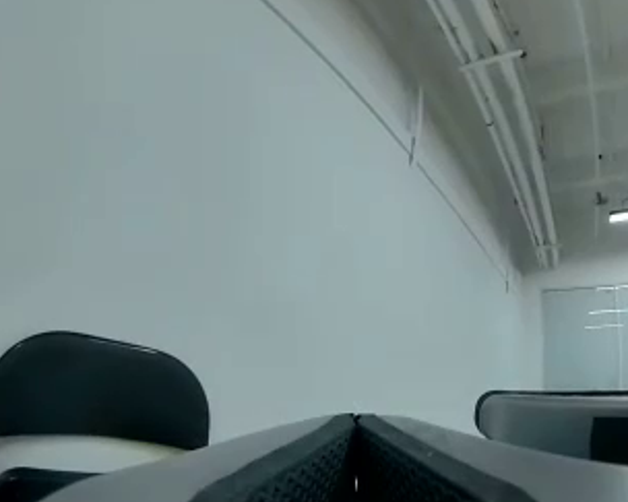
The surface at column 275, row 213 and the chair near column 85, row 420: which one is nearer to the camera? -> the chair near column 85, row 420
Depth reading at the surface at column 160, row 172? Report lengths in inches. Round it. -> 25 inches
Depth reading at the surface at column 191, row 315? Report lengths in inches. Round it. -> 25 inches
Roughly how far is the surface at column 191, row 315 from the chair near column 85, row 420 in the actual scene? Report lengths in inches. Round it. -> 11 inches
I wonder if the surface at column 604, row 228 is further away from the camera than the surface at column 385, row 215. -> yes
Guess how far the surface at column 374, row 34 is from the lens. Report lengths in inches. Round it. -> 57 inches
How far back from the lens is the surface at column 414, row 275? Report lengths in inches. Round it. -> 53 inches
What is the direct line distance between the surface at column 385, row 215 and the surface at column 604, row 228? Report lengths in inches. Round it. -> 153 inches
